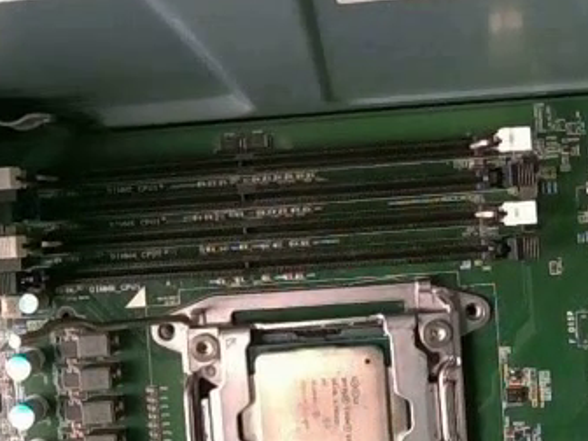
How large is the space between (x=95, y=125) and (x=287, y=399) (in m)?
0.103

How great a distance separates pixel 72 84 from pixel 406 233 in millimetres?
102

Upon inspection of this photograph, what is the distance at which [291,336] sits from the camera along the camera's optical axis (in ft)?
0.688

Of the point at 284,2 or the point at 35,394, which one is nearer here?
the point at 284,2

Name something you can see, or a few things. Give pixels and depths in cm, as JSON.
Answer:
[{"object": "cpu cover", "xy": [210, 392], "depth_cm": 20.8}]

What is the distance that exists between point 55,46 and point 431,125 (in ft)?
0.365

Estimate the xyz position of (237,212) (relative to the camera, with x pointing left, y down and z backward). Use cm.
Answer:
(1.7, -0.2, -21.3)

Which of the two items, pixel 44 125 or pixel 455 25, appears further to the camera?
pixel 44 125

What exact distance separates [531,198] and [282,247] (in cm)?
7.5

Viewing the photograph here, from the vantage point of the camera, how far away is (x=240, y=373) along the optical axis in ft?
0.678

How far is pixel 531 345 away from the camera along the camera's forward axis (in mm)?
206

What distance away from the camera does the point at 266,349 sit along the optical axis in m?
0.208

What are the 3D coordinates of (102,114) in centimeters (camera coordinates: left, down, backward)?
(5.8, -3.2, -21.1)

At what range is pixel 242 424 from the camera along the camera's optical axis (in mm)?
208

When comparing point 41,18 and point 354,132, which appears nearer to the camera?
point 41,18

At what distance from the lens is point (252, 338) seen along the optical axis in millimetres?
208

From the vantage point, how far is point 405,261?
20.8 centimetres

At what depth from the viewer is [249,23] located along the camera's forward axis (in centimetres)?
11.7
